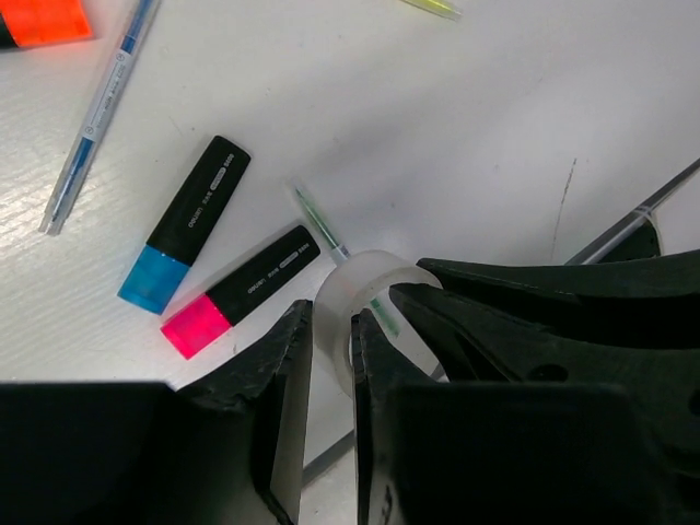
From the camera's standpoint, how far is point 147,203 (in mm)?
239

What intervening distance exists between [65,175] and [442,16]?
0.260 m

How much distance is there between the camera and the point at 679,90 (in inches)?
16.94

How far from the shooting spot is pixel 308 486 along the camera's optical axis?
31.3cm

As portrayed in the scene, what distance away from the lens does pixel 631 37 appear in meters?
0.387

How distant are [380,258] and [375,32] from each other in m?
0.196

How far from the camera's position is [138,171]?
0.768 ft

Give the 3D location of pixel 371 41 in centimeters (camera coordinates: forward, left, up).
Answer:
(28.0, -1.4, 14.8)

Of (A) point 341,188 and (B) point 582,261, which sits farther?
(B) point 582,261

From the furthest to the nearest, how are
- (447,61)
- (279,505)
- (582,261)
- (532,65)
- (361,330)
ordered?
1. (582,261)
2. (532,65)
3. (447,61)
4. (361,330)
5. (279,505)

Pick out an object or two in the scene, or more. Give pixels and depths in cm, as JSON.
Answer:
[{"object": "pink highlighter", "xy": [235, 295], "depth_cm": 25.3}]

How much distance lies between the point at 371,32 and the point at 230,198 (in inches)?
5.65

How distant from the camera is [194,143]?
24.4 cm

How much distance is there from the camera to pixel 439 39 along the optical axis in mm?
302

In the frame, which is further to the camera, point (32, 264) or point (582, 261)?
point (582, 261)

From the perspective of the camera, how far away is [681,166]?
0.455m

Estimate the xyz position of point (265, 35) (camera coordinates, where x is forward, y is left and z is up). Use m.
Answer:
(0.251, 0.050, 0.136)

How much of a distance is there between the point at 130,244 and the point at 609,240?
1.376 feet
